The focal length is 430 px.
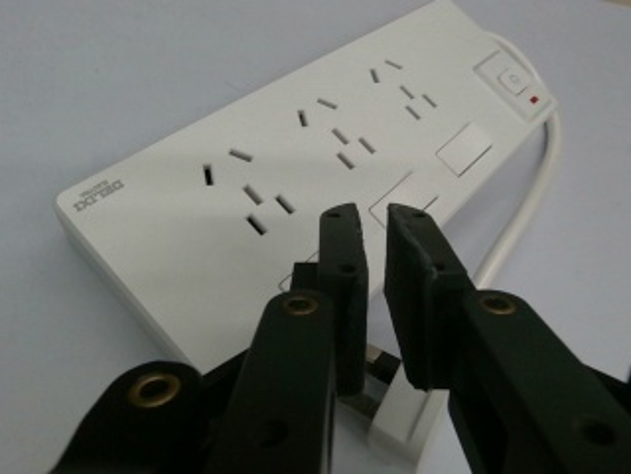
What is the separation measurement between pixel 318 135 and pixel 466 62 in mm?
97

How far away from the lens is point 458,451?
151mm

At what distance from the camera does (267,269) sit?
0.137 metres

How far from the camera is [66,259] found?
5.82 inches

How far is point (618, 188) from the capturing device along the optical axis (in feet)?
0.771

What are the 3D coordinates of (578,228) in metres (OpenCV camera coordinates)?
(0.137, -0.005, 0.214)

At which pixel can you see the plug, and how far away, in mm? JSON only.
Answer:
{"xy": [397, 409], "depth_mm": 120}

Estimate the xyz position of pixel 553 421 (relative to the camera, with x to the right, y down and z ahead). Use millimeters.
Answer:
(28, 22, 49)

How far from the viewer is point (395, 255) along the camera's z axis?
0.319ft

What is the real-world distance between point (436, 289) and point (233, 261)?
0.075 meters

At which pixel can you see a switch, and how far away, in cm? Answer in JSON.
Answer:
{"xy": [509, 78], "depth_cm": 20.6}

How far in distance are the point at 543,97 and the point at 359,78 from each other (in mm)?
99

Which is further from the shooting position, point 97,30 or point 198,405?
point 97,30

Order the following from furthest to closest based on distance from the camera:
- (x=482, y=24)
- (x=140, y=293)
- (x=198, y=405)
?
(x=482, y=24) > (x=140, y=293) > (x=198, y=405)

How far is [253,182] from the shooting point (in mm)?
149

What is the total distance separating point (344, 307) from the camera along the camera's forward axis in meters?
0.078

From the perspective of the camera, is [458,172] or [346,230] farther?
[458,172]

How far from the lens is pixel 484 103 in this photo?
196 mm

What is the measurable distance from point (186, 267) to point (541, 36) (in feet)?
0.923

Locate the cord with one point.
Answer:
(533, 200)
